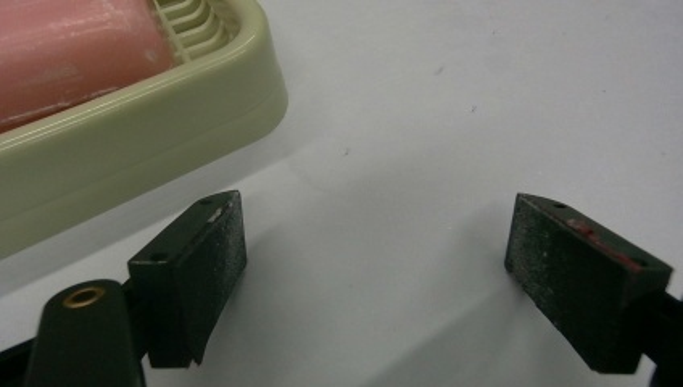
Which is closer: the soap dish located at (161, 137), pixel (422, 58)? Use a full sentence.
For the soap dish located at (161, 137) versus pixel (422, 58), closer to the camera is the soap dish located at (161, 137).
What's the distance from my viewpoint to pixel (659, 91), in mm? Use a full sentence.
The distance from the camera to pixel (659, 91) is 135 millimetres.
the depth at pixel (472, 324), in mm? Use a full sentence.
Looking through the camera, pixel (472, 324) is about 93 millimetres away.
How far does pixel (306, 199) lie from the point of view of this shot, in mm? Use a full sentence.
By my estimate, pixel (306, 199) is 111 millimetres from the camera.
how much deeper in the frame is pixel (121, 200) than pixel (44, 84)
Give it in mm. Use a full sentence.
Depth-wise, pixel (121, 200) exceeds pixel (44, 84) by 24 millimetres.
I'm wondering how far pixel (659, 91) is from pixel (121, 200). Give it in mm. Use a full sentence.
The estimated distance from pixel (659, 91) to pixel (121, 200) is 198 millimetres.
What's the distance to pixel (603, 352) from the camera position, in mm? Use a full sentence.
The estimated depth of pixel (603, 352) from the camera is 62 millimetres.
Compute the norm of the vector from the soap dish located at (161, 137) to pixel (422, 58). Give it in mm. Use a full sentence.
Measured in 3D, the distance from the soap dish located at (161, 137) to pixel (422, 58) is 102 millimetres.
